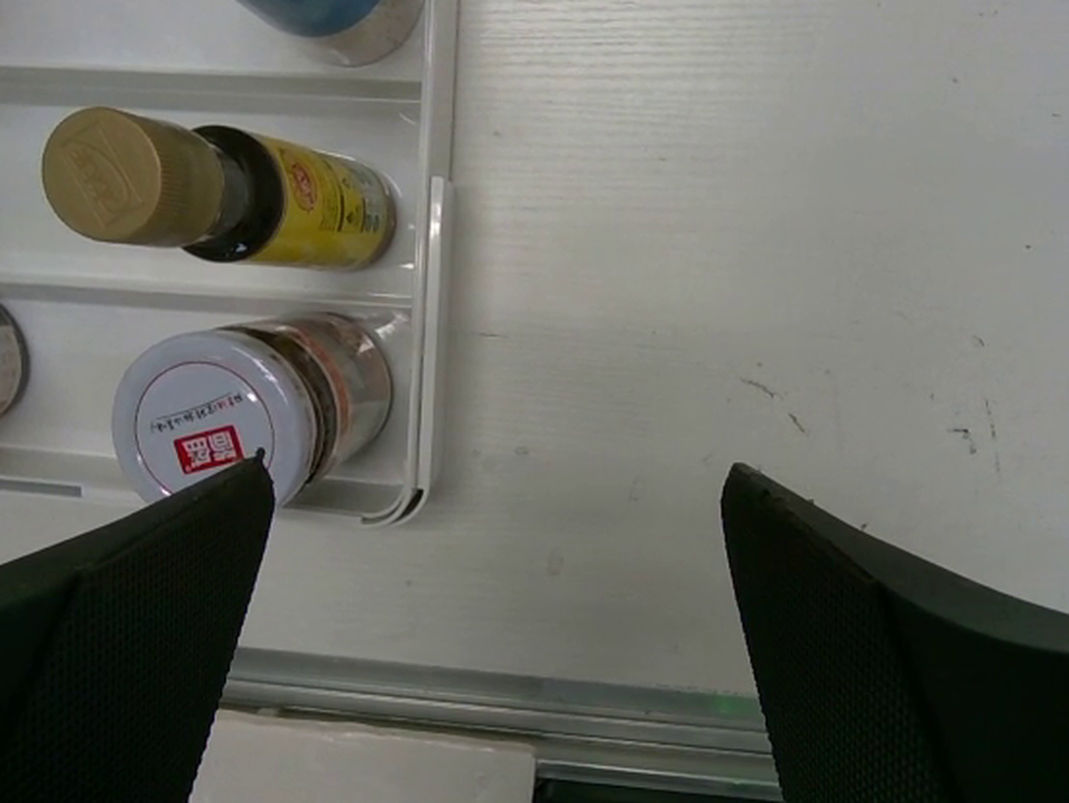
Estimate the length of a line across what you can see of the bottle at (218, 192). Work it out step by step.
Physical size: about 3.5 cm
Endpoints: (206, 258), (230, 128)
Size in the image = sqrt((230 - 206)^2 + (258 - 128)^2) = 132 px
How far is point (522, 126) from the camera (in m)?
0.30
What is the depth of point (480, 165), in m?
0.30
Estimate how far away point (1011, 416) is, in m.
0.31
